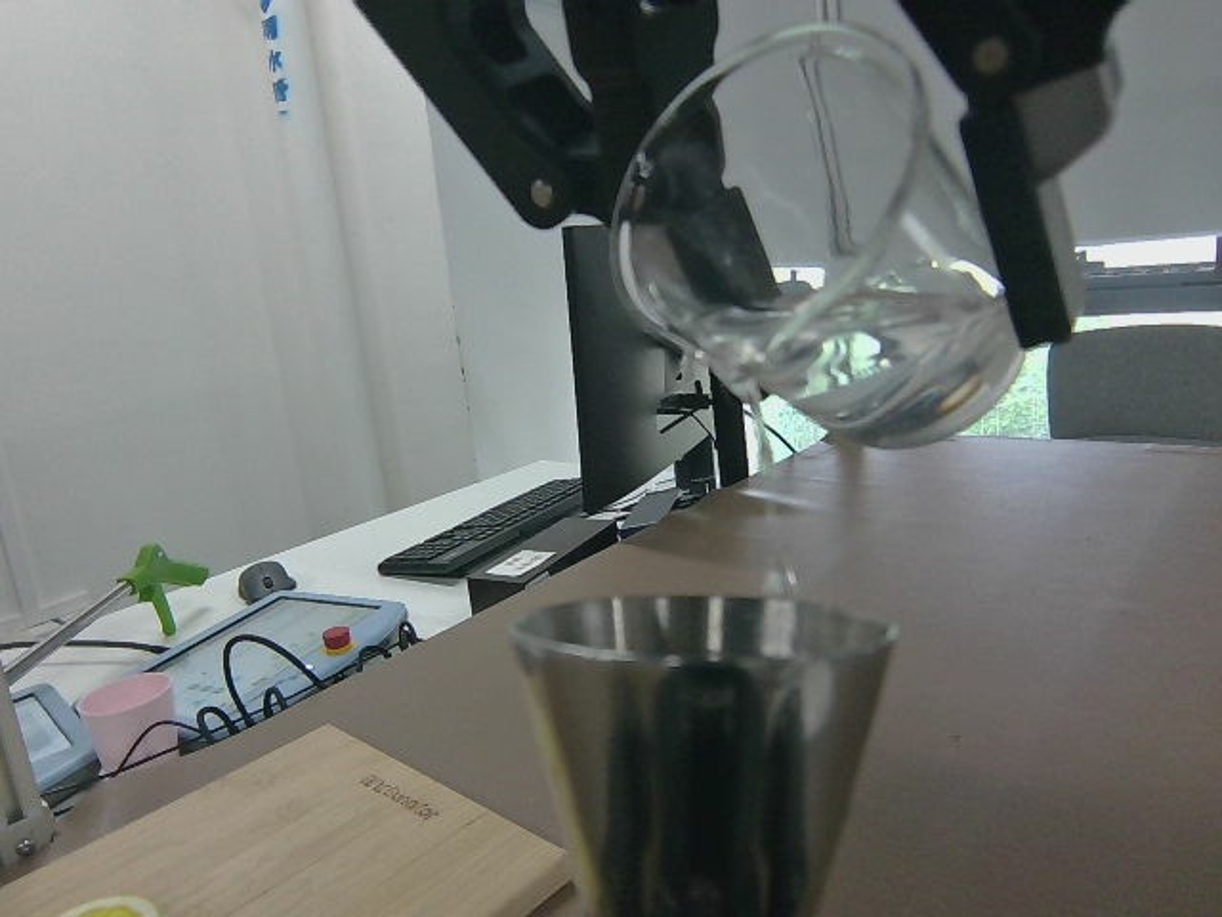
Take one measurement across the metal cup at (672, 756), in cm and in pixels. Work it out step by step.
Physical span ~ 5.9 cm
Edge pixels: (545, 756), (858, 756)
Apparent span = 858 - 545 = 313 px
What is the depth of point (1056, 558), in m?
0.816
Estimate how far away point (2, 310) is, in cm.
214.8
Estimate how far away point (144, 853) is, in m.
0.491
